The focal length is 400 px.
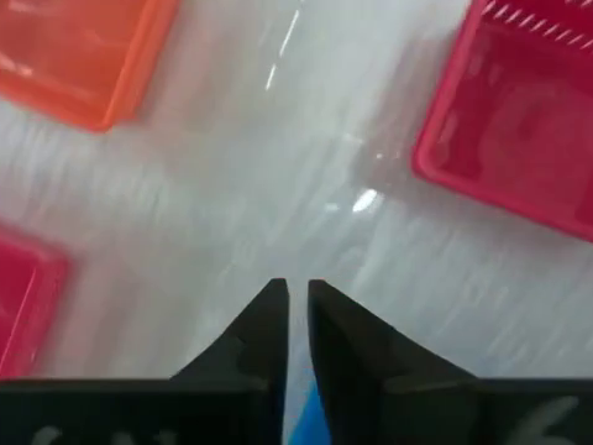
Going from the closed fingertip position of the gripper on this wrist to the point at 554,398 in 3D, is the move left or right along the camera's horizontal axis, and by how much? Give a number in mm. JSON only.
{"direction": "right", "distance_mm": 22}

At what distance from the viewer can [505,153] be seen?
0.25 metres

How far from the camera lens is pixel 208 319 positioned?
0.815 ft

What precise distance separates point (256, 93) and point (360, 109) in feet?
0.21

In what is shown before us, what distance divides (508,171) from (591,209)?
0.06m

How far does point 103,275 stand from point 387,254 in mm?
178

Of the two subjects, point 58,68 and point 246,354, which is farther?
point 58,68

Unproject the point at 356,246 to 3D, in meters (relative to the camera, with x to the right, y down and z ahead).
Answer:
(0.036, 0.015, 0.250)

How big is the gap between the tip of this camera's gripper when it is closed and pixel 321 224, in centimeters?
14.0

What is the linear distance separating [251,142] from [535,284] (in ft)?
0.64

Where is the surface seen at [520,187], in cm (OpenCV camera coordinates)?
(13.3, -2.1, 25.0)

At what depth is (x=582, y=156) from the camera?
9.87 inches

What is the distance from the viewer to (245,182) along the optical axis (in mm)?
244

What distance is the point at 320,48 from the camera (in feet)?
0.79

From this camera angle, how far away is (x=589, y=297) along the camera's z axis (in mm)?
258

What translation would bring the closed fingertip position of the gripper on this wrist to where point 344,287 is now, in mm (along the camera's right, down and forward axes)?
(28, 20, 141)

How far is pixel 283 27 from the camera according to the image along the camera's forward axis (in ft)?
0.78

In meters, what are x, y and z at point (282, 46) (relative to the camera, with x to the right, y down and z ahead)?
(-0.009, -0.105, 0.239)

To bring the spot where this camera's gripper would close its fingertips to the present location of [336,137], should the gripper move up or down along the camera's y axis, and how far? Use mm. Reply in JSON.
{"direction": "up", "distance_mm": 71}

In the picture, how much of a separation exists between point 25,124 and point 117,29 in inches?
3.26

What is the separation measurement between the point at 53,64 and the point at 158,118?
73 millimetres

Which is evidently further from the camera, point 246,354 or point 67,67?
point 67,67

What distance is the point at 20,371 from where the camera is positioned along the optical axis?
9.33 inches

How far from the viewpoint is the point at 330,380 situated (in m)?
0.08

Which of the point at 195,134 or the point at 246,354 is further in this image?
the point at 195,134
